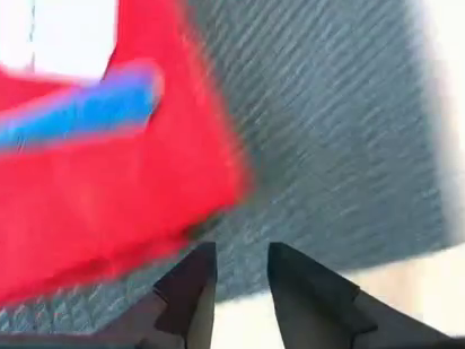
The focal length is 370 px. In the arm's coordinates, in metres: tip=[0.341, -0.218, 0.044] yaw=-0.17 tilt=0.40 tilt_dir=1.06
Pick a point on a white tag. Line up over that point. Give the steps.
White tag: at (54, 29)
Where the gripper would land: (223, 246)
Gap right in the picture ≈ -0.063 m
Gap up in the picture ≈ 0.078 m
Picture right, in the arm's axes = (cos(yaw), sin(yaw)) = (cos(-0.17), sin(-0.17)) = (0.986, -0.169)
Picture up, in the arm's axes = (-sin(yaw), cos(yaw)) = (0.169, 0.986)
Move = gap right × picture right + gap up × picture up = -0.063 × (0.986, -0.169) + 0.078 × (0.169, 0.986) = (-0.049, 0.088) m
New position = tip + move = (0.341, -0.218) + (-0.049, 0.088) = (0.292, -0.130) m
Length of the move = √((-0.049)² + 0.088²) = 0.101 m
Lined up before moving (within 0.02 m)? 0.101 ≥ 0.02, so no
